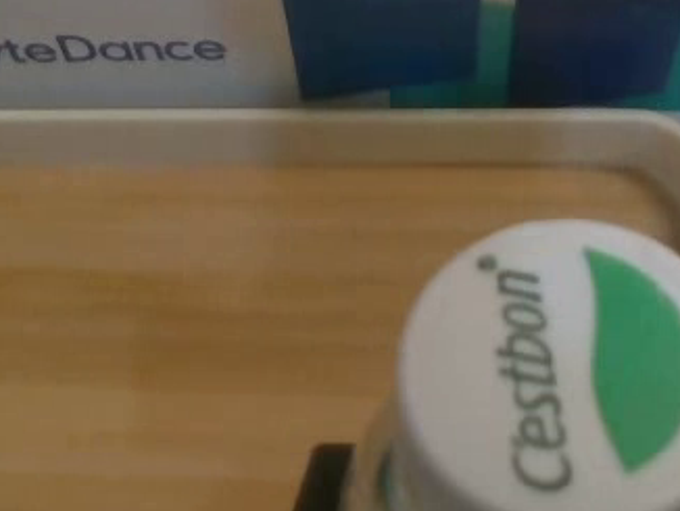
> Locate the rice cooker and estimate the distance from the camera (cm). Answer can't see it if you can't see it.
can't see it
> Estimate the camera's range to the surface at x=645, y=226. Tell me briefly.
It's about 33.1 cm away.
> I want to know how far the surface at x=207, y=213 is from the camera. Tell me briefly.
The camera is 34.3 cm from the surface at x=207, y=213.
> Where in the image do you see the wooden tray, and how far from the camera (in cm)? Answer can't see it if you can't see it.
x=142, y=349, 32.6 cm
